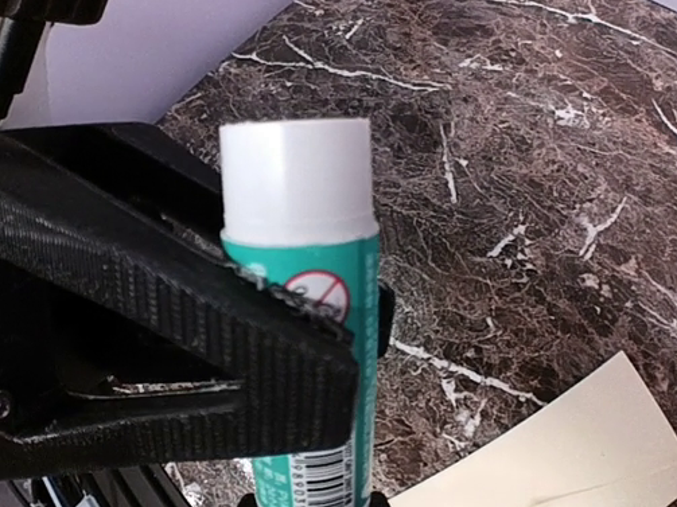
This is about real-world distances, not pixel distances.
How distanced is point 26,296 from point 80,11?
61mm

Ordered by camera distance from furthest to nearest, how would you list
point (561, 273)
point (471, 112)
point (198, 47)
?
1. point (198, 47)
2. point (471, 112)
3. point (561, 273)

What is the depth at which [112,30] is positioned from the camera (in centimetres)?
45.2

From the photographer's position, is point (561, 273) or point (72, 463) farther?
point (561, 273)

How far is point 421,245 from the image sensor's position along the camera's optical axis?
13.96 inches

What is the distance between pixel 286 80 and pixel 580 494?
47.7 centimetres

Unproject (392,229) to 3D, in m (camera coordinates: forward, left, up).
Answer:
(0.369, -0.043, 0.019)

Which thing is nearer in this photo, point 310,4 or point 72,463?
point 72,463

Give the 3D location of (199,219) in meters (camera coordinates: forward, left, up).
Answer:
(0.094, 0.029, 0.007)

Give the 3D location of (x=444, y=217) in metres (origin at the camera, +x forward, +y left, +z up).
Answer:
(0.360, -0.085, 0.029)

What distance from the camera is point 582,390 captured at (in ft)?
0.885

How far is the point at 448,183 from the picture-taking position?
1.223 ft

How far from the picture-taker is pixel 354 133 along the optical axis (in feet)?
0.202

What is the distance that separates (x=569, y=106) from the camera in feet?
1.225

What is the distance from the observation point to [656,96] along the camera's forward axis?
353mm

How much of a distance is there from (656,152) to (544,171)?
11.0 centimetres

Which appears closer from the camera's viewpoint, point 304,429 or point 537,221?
point 304,429

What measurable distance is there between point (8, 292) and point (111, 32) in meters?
0.514

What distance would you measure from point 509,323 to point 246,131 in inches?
11.44

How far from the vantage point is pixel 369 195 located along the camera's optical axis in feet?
0.213

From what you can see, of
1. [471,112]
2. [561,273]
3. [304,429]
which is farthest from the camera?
[471,112]

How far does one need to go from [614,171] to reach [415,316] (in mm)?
209

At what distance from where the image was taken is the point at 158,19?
0.484 m
